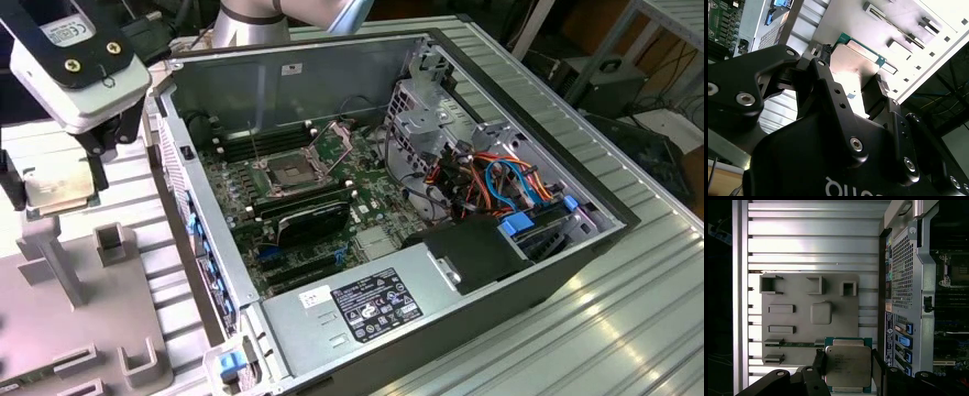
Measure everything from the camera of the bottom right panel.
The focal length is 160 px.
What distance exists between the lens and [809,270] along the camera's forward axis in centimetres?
36.7

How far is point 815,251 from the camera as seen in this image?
36.5cm

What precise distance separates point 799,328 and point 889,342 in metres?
0.204

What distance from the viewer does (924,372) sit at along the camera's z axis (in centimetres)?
10.9

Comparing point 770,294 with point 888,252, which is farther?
point 770,294

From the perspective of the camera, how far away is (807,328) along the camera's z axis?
36.5 centimetres

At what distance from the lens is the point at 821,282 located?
12.70 inches

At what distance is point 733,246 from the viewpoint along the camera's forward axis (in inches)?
14.44

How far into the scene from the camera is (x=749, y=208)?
14.35 inches

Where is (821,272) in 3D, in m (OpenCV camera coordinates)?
(-0.038, -0.065, 0.367)

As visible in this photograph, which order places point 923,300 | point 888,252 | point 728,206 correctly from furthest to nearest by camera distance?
point 728,206
point 888,252
point 923,300

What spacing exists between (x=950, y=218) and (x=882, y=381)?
348 millimetres

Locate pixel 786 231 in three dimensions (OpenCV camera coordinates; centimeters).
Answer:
(-11.6, -15.9, 36.5)

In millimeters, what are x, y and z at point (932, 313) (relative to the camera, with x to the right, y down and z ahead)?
(117, 16, 197)

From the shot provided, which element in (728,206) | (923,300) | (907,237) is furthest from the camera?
(728,206)

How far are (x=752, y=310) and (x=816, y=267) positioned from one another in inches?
7.03

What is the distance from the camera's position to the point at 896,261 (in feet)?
0.943

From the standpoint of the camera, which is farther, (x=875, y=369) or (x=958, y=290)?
(x=958, y=290)

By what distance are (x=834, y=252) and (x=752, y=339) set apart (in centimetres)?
27.7

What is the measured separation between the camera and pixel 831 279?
14.27 inches

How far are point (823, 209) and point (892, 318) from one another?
0.286m

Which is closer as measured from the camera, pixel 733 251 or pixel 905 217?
pixel 905 217

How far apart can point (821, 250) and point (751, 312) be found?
0.215 metres
